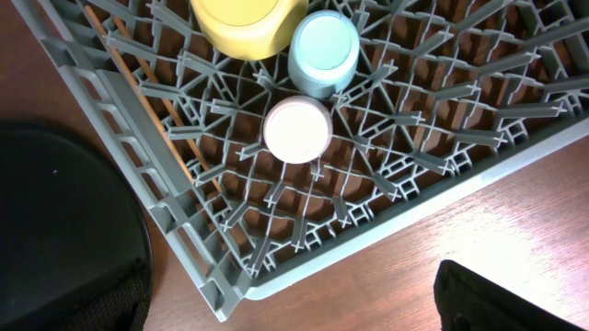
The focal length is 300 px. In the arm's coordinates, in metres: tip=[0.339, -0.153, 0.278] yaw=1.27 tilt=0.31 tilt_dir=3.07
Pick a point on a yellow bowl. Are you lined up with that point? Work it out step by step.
Yellow bowl: at (248, 27)
Where the gripper would land: (309, 166)
Gap right in the image ≈ -0.055 m
Gap up in the image ≈ 0.136 m
Image right, in the arm's axes = (cos(yaw), sin(yaw)) = (cos(1.27), sin(1.27)) = (0.296, 0.955)
Image up, in the arm's axes = (-sin(yaw), cos(yaw)) = (-0.955, 0.296)
Move = gap right × image right + gap up × image up = -0.055 × (0.296, 0.955) + 0.136 × (-0.955, 0.296) = (-0.146, -0.012) m
New position = tip + move = (0.339, -0.153) + (-0.146, -0.012) = (0.193, -0.165) m
Length of the move = √((-0.146)² + (-0.012)²) = 0.146 m
Lined up (within 0.02 m)? 0.146 ≥ 0.02, so no
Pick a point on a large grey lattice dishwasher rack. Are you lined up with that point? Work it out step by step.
Large grey lattice dishwasher rack: at (438, 109)
Where the gripper would land: (309, 166)
Gap right in the image ≈ 0.151 m
Gap up in the image ≈ 0.067 m
Image right, in the arm's axes = (cos(yaw), sin(yaw)) = (cos(1.27), sin(1.27)) = (0.296, 0.955)
Image up, in the arm's axes = (-sin(yaw), cos(yaw)) = (-0.955, 0.296)
Move = gap right × image right + gap up × image up = 0.151 × (0.296, 0.955) + 0.067 × (-0.955, 0.296) = (-0.019, 0.164) m
New position = tip + move = (0.339, -0.153) + (-0.019, 0.164) = (0.320, 0.011) m
Length of the move = √((-0.019)² + 0.164²) = 0.165 m
Lined up (within 0.02 m)? 0.165 ≥ 0.02, so no
